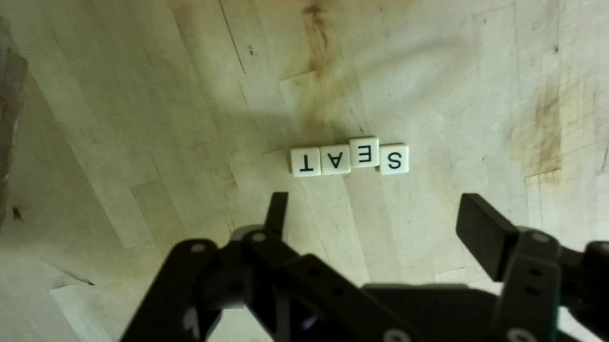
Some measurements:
How wide does the tile at (335, 153) measure? Round it. Write numbers in words.

Two centimetres.

